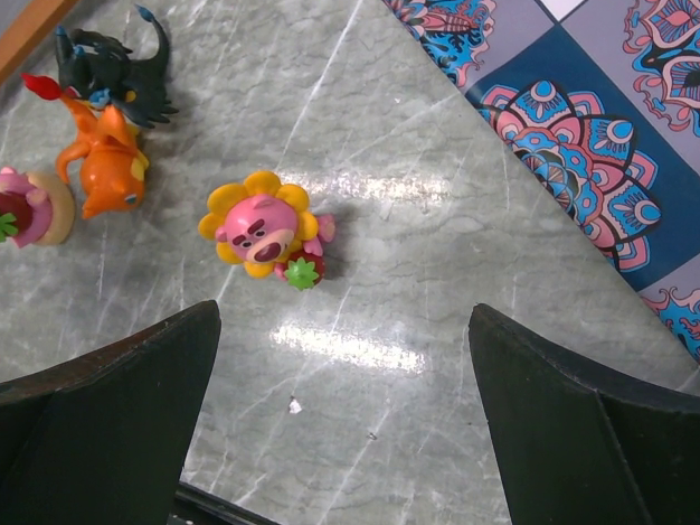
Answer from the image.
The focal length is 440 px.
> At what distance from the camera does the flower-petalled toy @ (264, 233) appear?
It's 8.2 inches away.
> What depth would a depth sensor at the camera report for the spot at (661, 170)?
Its depth is about 7.2 inches.
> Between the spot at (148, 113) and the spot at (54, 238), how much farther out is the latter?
Something like 2.6 inches.
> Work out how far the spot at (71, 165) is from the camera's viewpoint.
Somewhere near 13.2 inches.
